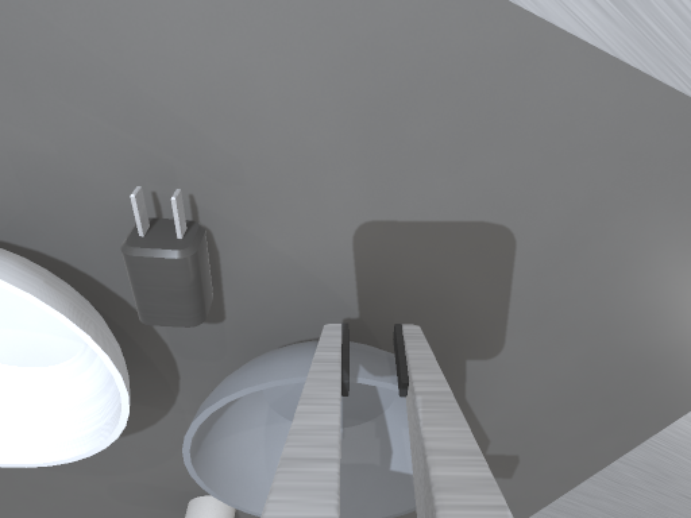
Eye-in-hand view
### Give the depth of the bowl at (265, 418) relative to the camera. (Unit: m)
I'd estimate 0.233 m.

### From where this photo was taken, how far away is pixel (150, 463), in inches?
Roughly 10.8 in.

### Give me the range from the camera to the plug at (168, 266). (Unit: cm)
Looks like 15.3 cm.

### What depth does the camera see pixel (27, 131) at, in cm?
Its depth is about 14.6 cm.

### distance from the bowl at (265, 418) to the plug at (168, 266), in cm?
Close to 11.4 cm.

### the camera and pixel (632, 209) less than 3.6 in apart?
No

